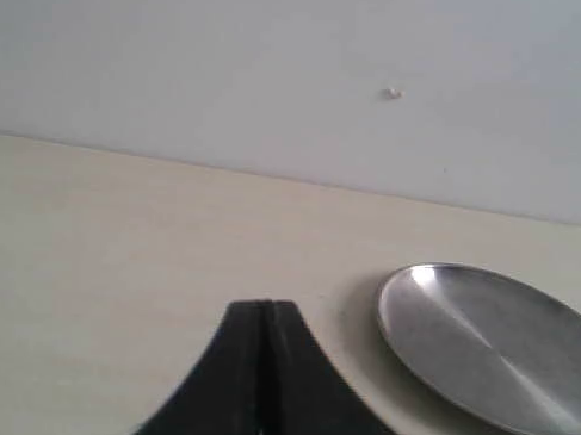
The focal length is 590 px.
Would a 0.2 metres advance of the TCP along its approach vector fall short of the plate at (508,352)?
Yes.
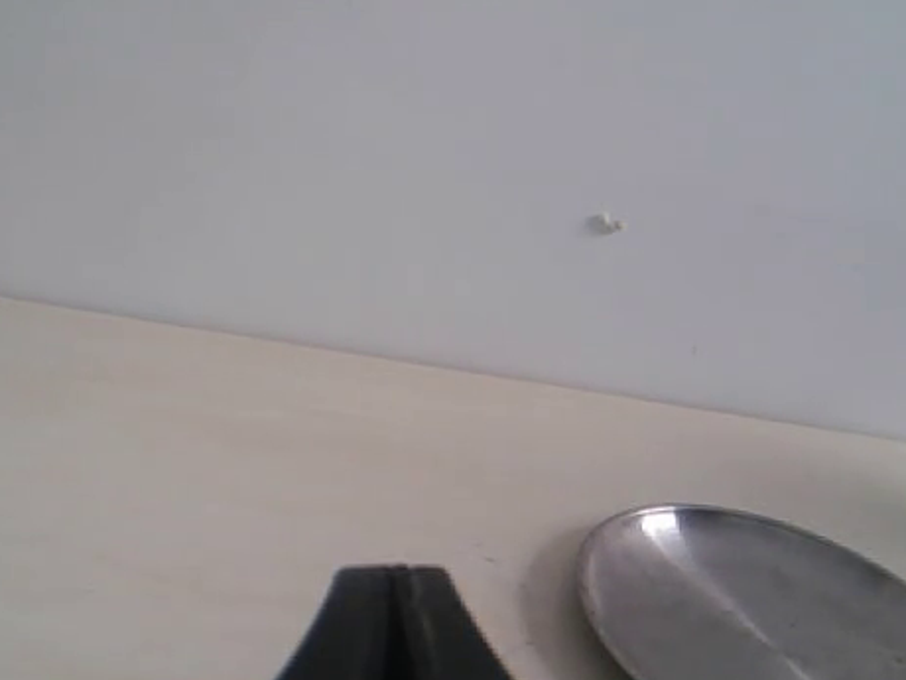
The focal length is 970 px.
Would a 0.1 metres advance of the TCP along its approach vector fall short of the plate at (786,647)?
Yes.
